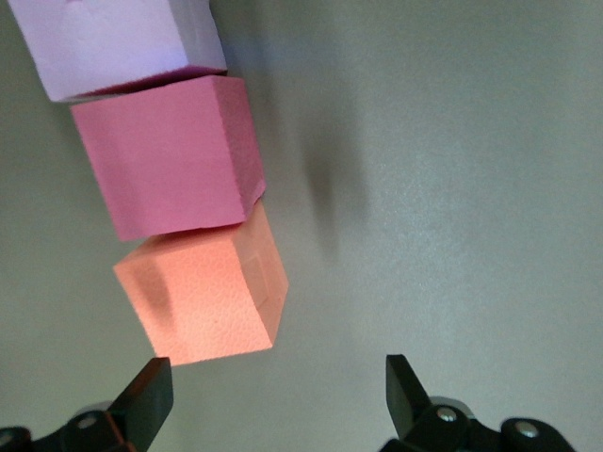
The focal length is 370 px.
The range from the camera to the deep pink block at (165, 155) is 145 mm.
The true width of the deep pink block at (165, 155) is 76 mm.
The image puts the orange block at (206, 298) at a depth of 162 mm.
